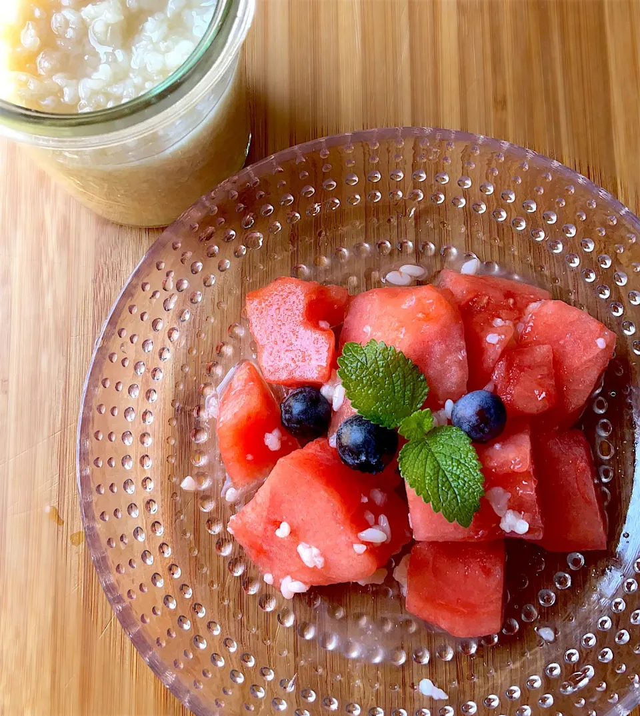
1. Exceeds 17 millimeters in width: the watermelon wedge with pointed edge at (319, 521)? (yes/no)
yes
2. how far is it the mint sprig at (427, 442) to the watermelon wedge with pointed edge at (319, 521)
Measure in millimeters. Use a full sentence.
A string stretched from the mint sprig at (427, 442) to the watermelon wedge with pointed edge at (319, 521) would measure 34 millimeters.
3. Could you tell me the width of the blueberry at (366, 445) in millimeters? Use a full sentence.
Width-wise, the blueberry at (366, 445) comes in at 15 millimeters.
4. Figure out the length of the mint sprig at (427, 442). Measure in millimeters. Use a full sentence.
The object referred to as the mint sprig at (427, 442) is roughly 53 millimeters long.
